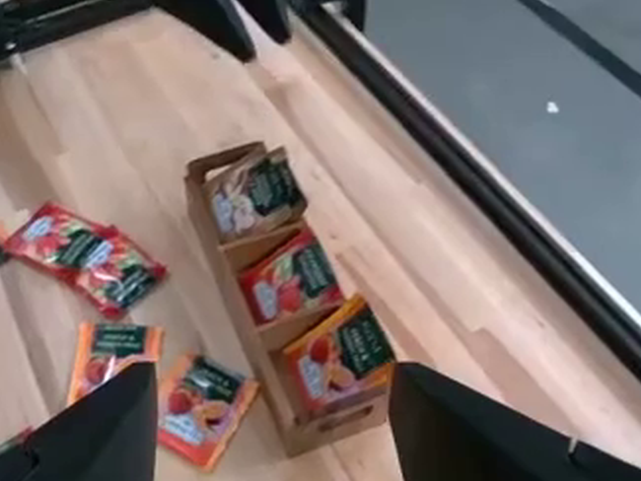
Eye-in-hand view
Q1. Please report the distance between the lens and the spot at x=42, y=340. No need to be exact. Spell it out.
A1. forty-nine centimetres

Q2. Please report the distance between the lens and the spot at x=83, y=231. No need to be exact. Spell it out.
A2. fifty-five centimetres

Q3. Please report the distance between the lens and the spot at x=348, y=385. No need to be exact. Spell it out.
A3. forty-four centimetres

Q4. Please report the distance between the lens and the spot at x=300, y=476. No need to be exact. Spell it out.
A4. forty-five centimetres

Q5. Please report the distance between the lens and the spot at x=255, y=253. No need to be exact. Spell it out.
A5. fifty-one centimetres

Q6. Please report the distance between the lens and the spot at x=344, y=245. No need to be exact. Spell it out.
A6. fifty-seven centimetres

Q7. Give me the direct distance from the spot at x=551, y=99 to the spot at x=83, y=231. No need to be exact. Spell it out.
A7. one hundred seventy centimetres

